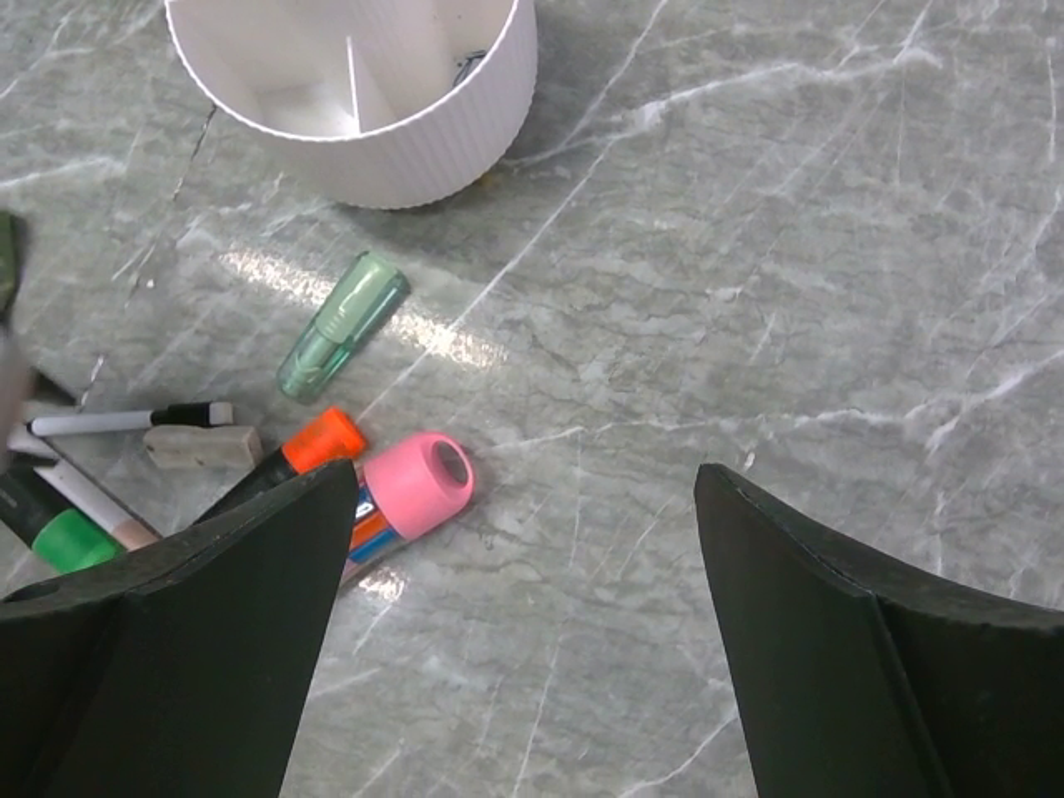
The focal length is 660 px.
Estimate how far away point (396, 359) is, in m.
0.338
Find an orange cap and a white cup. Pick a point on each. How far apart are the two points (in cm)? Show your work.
Orange cap: pixel (330, 436), depth ≈ 31.9 cm
White cup: pixel (326, 107), depth ≈ 34.7 cm
Gap across the image ≈ 17.4 cm
Depth gap = 34.7 − 31.9 = 2.8 cm
Total distance = √(gap across the image² + depth gap²) = √(17.4² + 2.8²) = 17.6 cm
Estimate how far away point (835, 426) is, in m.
0.317
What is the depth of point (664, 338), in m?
0.328
